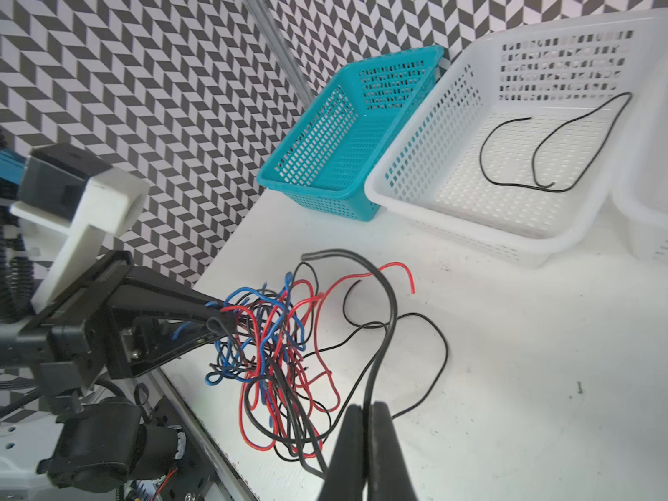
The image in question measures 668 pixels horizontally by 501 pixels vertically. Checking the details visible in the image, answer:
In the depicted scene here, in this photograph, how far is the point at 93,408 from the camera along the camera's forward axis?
35.8cm

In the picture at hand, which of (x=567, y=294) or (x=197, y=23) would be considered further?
(x=197, y=23)

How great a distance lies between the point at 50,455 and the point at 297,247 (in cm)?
44.8

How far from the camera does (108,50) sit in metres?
0.55

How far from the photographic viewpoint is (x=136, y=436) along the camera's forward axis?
0.37 m

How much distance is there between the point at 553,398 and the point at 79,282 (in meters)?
0.40

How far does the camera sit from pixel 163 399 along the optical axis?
52.5 cm

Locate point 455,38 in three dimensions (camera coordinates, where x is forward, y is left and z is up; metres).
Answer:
(0.494, -0.218, 0.353)

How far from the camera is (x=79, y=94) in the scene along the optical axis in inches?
21.12

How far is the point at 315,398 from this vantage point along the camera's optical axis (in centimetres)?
39.8

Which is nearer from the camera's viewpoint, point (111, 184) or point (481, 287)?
point (111, 184)

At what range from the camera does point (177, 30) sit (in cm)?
61.4

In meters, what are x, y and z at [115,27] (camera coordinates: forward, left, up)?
(0.548, 0.397, 0.379)

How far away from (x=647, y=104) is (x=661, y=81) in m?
0.04

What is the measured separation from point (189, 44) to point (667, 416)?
0.90m

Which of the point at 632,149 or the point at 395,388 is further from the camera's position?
the point at 395,388

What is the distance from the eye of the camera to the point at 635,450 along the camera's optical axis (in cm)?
20.3
